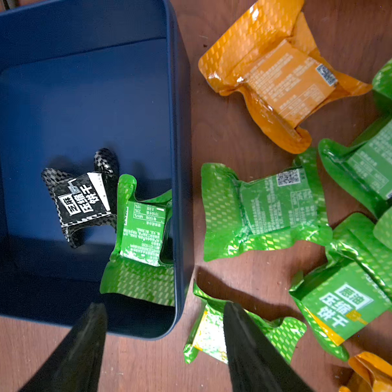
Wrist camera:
The distance separating the green packet seen at column 141, row 237 from the fingertips is 7.2cm.
The gripper's vertical error to the black cookie packet seen at column 82, row 196, expressed in its own frame, is 1.1cm up.
For the fingertips to be even with the black cookie packet seen at column 82, row 196, the arm must advance 8.7cm.
In the photo, the black cookie packet seen at column 82, row 196 is found to the left of the gripper.
